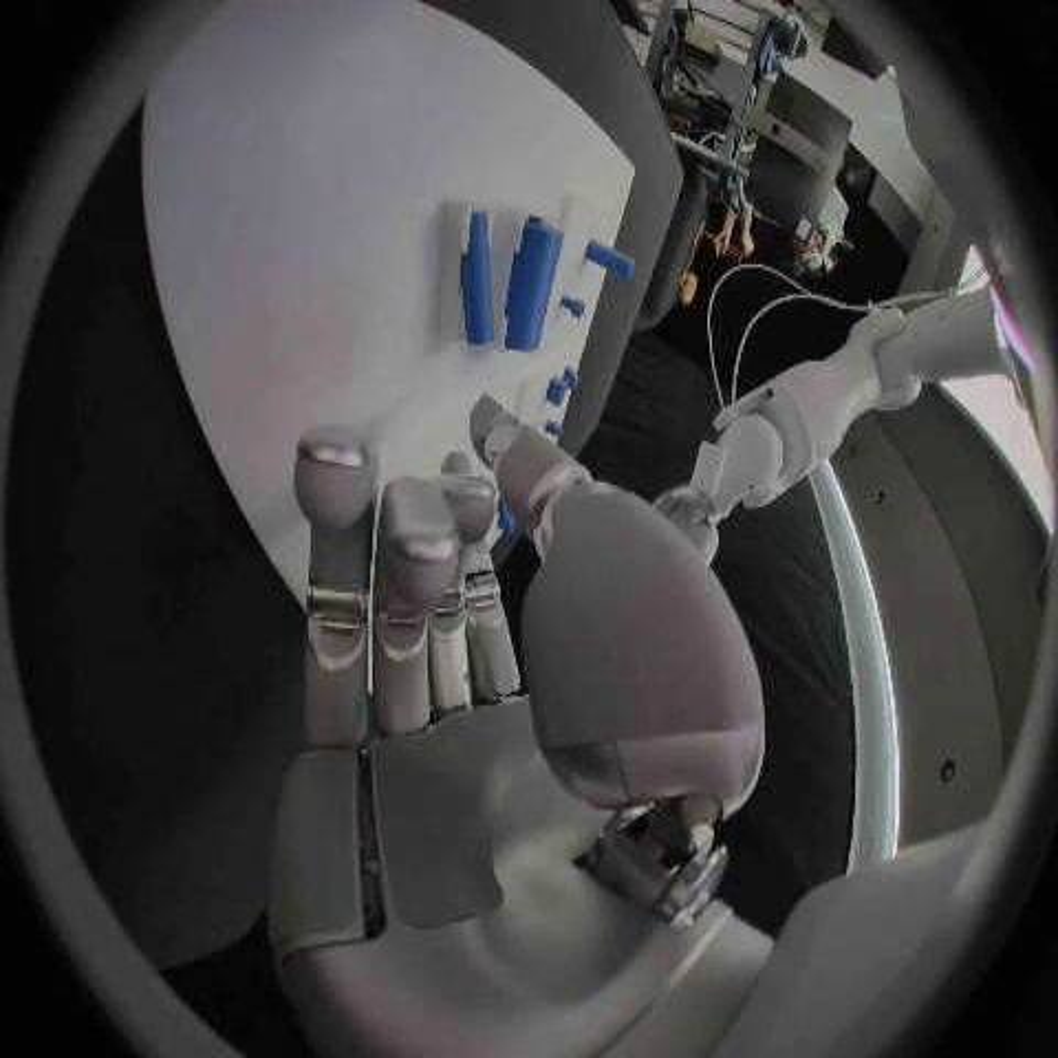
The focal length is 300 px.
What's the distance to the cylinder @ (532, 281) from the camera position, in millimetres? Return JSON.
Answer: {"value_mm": 140}
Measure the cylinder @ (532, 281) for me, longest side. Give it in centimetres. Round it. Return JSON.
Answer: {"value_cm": 6}
